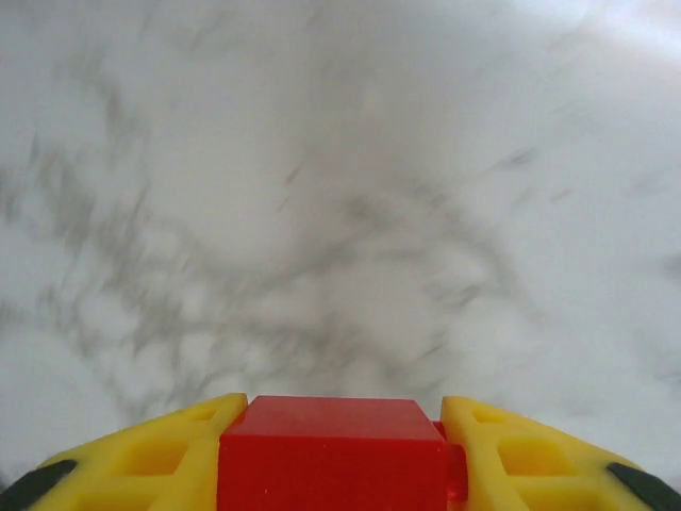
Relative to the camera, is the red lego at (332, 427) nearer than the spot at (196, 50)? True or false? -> True
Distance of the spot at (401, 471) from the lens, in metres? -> I'd say 0.071 m.
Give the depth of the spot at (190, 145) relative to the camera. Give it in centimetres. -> The camera is 24.4 cm from the spot at (190, 145).
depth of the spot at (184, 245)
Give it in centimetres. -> About 22.9 cm from the camera.
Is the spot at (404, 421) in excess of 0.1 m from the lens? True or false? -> False
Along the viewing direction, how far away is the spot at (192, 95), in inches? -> Around 10.0 in.
